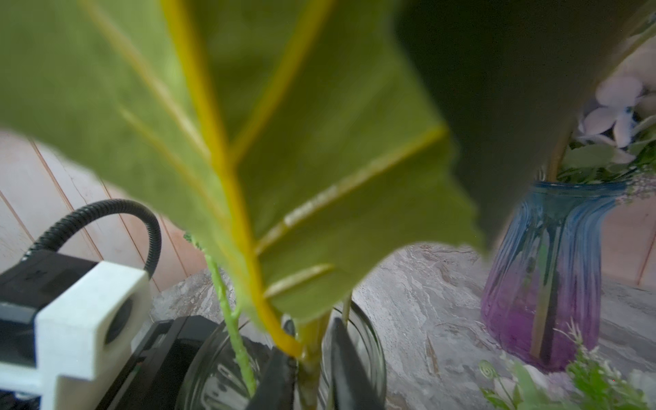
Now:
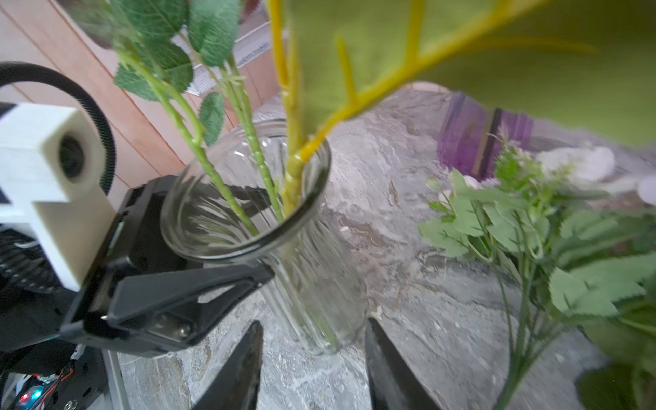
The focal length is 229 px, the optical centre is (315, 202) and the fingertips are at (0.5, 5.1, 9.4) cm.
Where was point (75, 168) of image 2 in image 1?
[116, 331]
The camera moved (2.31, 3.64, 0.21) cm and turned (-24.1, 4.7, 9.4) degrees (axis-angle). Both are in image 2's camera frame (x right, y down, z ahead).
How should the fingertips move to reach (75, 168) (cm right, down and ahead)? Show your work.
In image 1: (116, 331)
Lens distortion: small, but non-square pixels can throw off triangulation
Depth by eye ~ 10.2 cm
Right of the camera = (x - centre x) * depth / focal length = (75 - 315) * 10.2 / 229 = -10.7 cm
Down from the camera = (y - centre y) * depth / focal length = (168 - 202) * 10.2 / 229 = -1.5 cm
From the fingertips = (right, down, depth) - fingertips = (-10.7, -1.5, 10.2) - (0.5, 5.1, 9.4) = (-11.2, -6.6, 0.8) cm
Between the fingers? no
